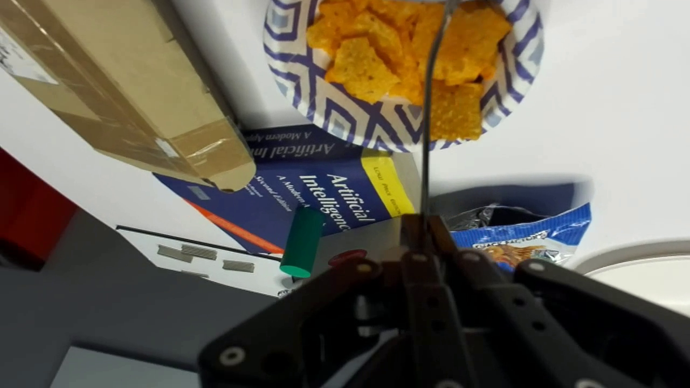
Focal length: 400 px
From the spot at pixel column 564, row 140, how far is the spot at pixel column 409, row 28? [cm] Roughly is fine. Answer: 16 cm
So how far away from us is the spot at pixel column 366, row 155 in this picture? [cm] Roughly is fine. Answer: 29 cm
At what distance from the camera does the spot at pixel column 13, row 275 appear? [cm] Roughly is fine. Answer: 169 cm
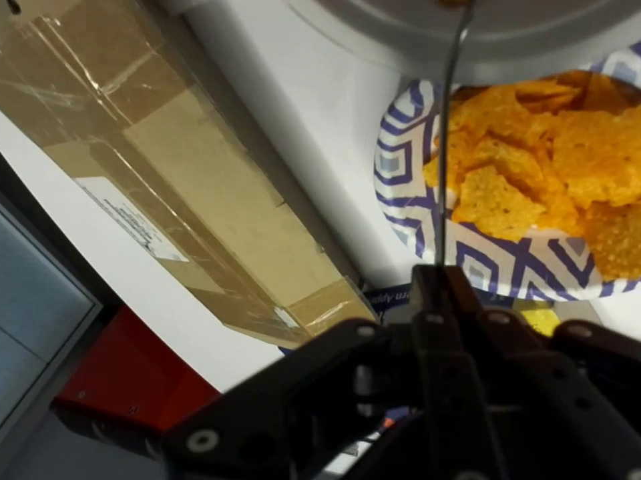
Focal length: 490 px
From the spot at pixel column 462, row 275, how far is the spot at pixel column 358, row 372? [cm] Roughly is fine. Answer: 6 cm
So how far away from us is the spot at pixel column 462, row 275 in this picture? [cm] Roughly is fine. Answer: 16 cm
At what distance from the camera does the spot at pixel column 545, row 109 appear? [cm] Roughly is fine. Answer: 20 cm
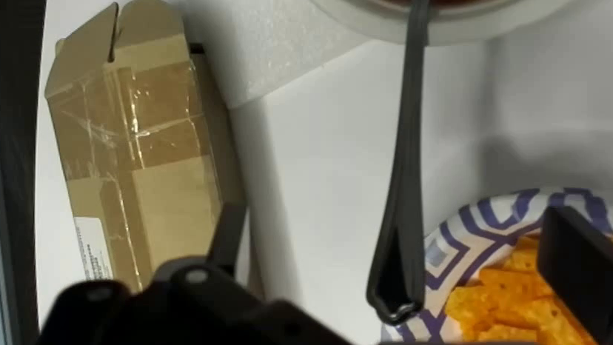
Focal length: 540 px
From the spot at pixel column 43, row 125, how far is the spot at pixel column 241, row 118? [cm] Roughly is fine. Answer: 23 cm
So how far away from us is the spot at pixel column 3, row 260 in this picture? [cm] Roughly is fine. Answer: 211 cm
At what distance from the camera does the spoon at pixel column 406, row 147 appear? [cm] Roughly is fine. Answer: 18 cm
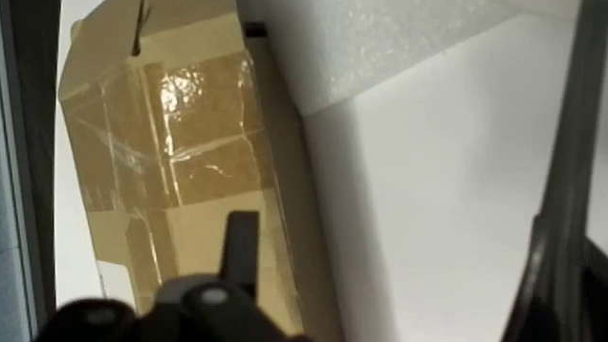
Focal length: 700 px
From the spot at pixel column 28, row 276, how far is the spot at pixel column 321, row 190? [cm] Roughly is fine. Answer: 216 cm
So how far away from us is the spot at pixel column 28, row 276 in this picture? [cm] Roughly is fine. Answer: 222 cm
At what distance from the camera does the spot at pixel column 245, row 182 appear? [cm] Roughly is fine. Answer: 24 cm
